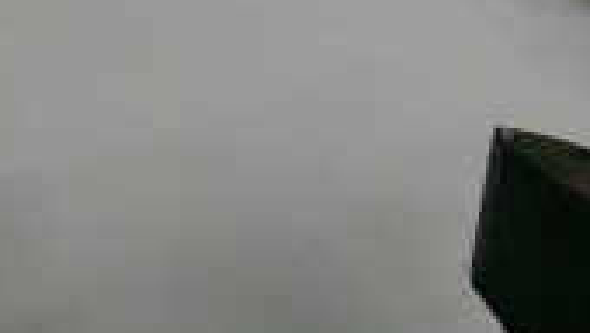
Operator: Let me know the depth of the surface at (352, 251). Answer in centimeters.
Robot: About 18.6 cm
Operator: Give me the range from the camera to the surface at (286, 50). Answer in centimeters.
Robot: About 22.1 cm
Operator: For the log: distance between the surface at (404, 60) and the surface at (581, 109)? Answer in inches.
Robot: About 2.0 in
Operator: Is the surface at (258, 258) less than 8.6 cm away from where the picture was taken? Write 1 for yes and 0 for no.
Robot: 0
